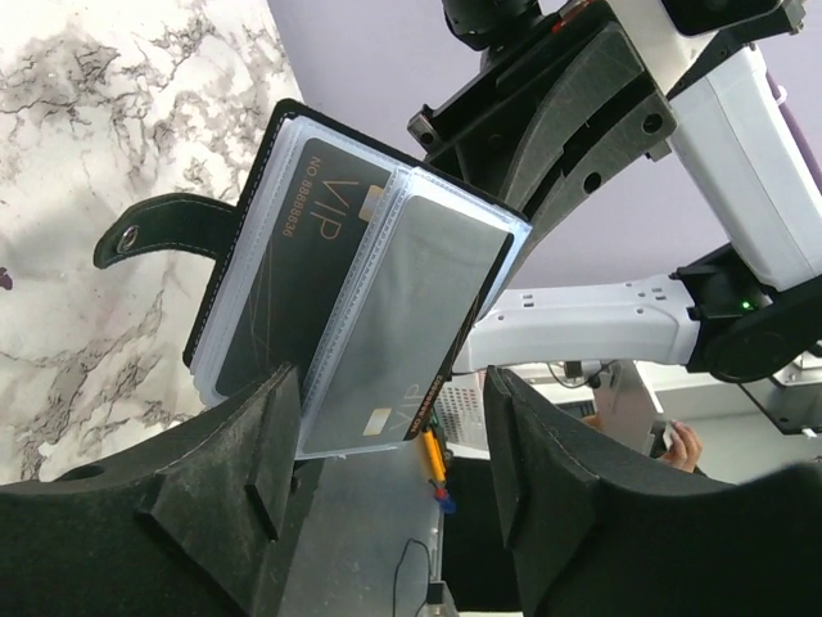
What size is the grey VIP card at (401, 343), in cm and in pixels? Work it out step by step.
Physical span ≈ 8.5 cm
Opposite edges: (355, 448), (460, 213)
Span in pixels = sqrt((460 - 355)^2 + (448 - 213)^2) = 257 px
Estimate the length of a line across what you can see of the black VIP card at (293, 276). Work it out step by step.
Physical span ≈ 2.4 cm
Opposite edges: (261, 263), (337, 295)
Span in pixels = sqrt((337 - 261)^2 + (295 - 263)^2) = 82 px
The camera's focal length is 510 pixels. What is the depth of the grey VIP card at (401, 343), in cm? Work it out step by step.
Distance from the camera = focal length * physical span / span in pixels = 510 * 8.5 / 257 = 16.9 cm
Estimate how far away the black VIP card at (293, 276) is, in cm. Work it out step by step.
Distance from the camera = focal length * physical span / span in pixels = 510 * 2.4 / 82 = 14.9 cm
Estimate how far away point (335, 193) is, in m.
0.14
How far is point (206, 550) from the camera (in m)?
0.08
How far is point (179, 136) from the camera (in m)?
0.35
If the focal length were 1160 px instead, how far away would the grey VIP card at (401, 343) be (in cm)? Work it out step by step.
Distance from the camera = focal length * physical span / span in pixels = 1160 * 8.5 / 257 = 38.4 cm
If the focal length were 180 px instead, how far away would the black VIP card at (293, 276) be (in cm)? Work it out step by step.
Distance from the camera = focal length * physical span / span in pixels = 180 * 2.4 / 82 = 5.3 cm
